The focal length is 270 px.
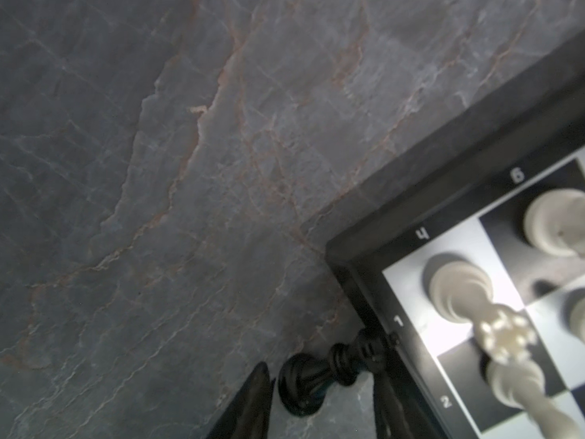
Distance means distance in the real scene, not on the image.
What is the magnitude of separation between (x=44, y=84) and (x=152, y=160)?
48 millimetres

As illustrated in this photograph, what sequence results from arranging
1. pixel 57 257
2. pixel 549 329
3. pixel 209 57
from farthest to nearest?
pixel 57 257, pixel 209 57, pixel 549 329

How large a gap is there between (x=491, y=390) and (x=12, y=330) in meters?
0.195

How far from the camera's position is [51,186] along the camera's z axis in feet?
0.390

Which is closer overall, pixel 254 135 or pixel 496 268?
pixel 496 268

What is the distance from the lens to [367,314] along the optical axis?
3.41 inches

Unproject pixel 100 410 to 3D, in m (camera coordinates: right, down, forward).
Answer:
(-0.085, 0.080, 0.130)

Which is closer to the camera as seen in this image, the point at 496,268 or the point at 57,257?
the point at 496,268

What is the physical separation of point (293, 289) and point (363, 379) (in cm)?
4.5

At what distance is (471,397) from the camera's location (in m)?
0.082

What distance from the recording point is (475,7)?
82 millimetres

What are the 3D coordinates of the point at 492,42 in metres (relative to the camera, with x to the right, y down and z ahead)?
(0.067, -0.055, 0.082)

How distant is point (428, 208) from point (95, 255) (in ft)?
0.427

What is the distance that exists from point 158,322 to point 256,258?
0.050 metres

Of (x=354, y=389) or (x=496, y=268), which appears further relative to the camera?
(x=354, y=389)

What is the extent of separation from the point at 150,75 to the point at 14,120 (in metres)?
0.058

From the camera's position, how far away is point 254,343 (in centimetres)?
11.2

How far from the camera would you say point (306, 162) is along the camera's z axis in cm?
9.9

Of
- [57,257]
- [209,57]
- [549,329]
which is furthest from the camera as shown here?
[57,257]

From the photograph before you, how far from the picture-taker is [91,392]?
129 millimetres

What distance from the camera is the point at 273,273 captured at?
0.106m

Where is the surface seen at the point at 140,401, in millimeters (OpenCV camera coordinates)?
(-66, 75, 125)

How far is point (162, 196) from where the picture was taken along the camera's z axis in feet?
0.363
